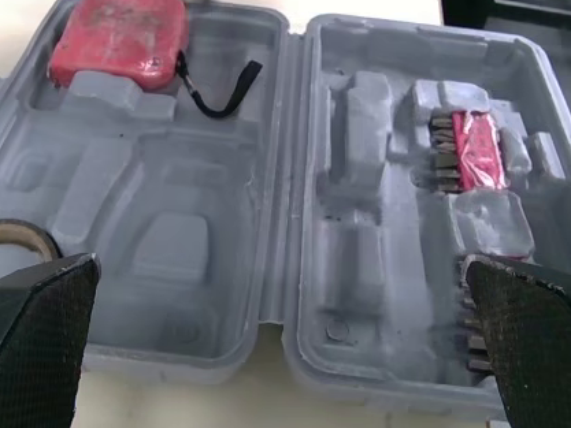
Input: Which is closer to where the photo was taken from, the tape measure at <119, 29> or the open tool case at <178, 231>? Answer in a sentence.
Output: The tape measure at <119, 29> and the open tool case at <178, 231> differ in depth, and the closer of them is the open tool case.
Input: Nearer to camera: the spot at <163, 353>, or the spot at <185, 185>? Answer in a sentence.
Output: Of the spot at <163, 353> and the spot at <185, 185>, the camera is closer to the spot at <163, 353>.
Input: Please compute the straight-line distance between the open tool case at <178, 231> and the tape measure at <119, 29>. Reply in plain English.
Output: Straight-line distance, the open tool case at <178, 231> to the tape measure at <119, 29>: 0.112 m.
